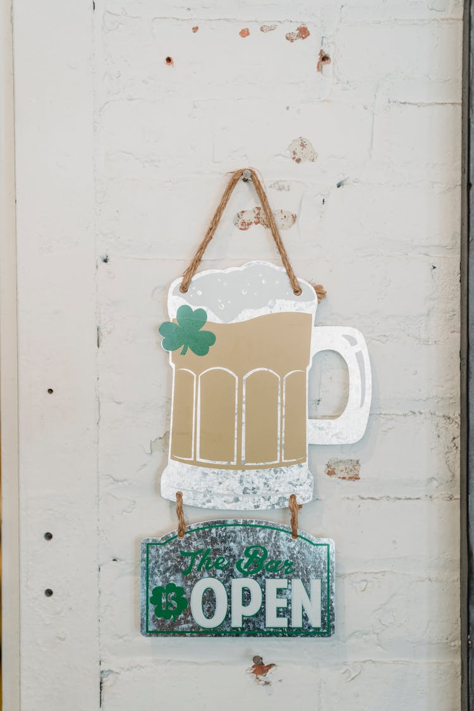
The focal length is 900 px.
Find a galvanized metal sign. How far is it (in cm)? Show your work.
Location: (238, 581)
Edges: (141, 581), (333, 581)
Apparent size = 333 − 141 = 192 px
Physical size ≈ 18.2 cm
Depth = focal length × physical size ÷ apparent size = 900 × 18.2 ÷ 192 = 85.3 cm
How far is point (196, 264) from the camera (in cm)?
85.6
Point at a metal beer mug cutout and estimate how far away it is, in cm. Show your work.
Location: (251, 387)
Edges: (245, 509), (258, 261)
Apparent size = √((258 − 245)² + (509 − 261)²) = 248 px
Physical size ≈ 23.5 cm
Depth = focal length × physical size ÷ apparent size = 900 × 23.5 ÷ 248 = 85.3 cm
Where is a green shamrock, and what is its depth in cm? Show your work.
Location: (188, 332)
Edges: (159, 328), (215, 336)
Apparent size = √((215 − 159)² + (336 − 328)²) = 57 px
Physical size ≈ 5.3 cm
Depth = focal length × physical size ÷ apparent size = 900 × 5.3 ÷ 57 = 83.7 cm
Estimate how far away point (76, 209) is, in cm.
86.3
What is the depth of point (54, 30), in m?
0.856
